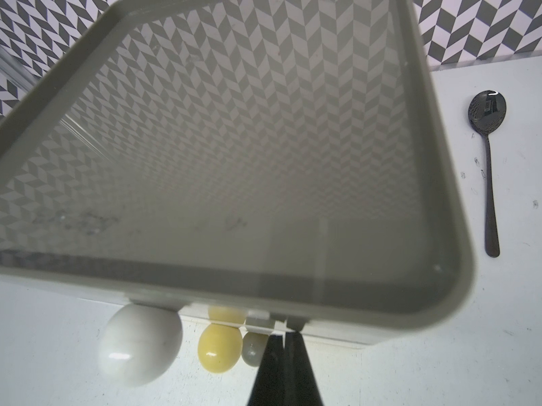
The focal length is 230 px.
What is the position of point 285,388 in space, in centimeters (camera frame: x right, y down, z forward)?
(0.4, 4.7, 6.0)

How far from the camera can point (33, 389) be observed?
0.881ft

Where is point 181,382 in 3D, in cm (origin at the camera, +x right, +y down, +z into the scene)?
(-9.5, 17.9, 23.4)

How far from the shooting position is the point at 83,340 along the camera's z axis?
28.4 cm

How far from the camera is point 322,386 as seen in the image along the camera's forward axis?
0.675ft

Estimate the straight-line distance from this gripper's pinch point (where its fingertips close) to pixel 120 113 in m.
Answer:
0.132

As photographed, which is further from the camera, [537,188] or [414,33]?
[537,188]

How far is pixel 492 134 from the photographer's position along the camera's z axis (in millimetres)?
297

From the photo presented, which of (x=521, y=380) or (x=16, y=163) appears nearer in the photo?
(x=16, y=163)

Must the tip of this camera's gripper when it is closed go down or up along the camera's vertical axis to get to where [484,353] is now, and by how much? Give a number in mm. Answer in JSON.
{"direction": "down", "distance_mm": 68}

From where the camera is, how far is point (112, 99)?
0.127 metres

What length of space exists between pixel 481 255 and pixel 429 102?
25.1cm

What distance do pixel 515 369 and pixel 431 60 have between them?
15.57 inches

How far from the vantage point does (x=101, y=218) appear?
8.3 cm

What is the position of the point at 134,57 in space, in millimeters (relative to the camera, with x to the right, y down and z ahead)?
(-84, -84, 143)

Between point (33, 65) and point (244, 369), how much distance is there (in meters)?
0.719

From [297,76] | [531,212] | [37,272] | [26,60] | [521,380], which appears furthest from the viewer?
[26,60]

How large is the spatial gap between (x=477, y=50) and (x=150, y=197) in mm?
494

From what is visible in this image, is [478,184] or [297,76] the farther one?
[478,184]

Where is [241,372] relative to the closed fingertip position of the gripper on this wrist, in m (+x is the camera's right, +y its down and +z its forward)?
(-0.035, 0.108, 0.133)

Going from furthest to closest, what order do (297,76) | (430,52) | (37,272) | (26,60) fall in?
(26,60) → (430,52) → (297,76) → (37,272)

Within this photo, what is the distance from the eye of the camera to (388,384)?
0.197 metres

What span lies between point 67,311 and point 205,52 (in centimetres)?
38.0

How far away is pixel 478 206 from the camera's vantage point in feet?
0.841

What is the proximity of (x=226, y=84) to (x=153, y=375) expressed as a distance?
120 mm

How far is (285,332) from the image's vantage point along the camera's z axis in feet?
0.289

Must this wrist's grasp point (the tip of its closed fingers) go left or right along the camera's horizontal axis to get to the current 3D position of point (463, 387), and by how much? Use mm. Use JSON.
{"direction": "right", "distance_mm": 157}
